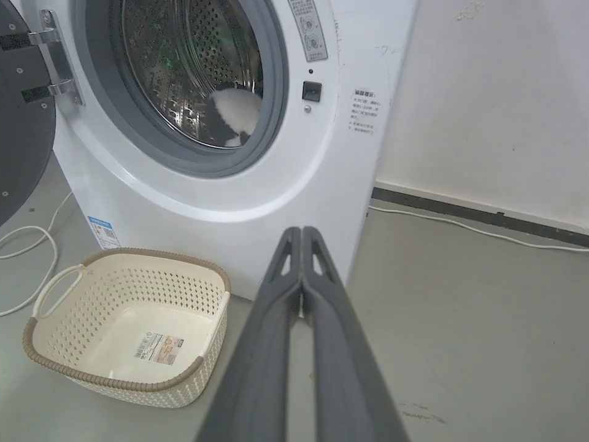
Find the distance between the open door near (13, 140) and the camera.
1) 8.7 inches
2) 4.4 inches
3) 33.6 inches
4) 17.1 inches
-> 4
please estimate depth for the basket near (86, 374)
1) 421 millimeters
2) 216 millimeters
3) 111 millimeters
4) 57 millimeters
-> 1
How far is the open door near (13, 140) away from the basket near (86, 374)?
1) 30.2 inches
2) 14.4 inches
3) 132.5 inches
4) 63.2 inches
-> 2
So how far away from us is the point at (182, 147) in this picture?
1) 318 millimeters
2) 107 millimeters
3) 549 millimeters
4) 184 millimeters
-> 3
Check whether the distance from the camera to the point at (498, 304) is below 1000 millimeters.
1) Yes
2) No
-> 1
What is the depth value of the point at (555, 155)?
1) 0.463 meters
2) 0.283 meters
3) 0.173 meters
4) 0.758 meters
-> 4
